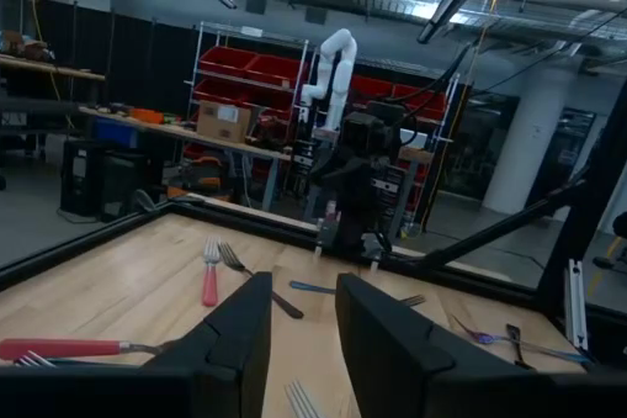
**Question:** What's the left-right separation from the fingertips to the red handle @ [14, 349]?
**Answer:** 22.8 cm left

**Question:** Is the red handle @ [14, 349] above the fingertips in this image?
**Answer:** no

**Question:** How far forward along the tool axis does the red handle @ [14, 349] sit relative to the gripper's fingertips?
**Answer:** 17.7 cm

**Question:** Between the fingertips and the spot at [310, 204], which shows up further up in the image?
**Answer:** the spot at [310, 204]

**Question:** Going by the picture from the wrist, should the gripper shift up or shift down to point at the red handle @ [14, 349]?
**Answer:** down

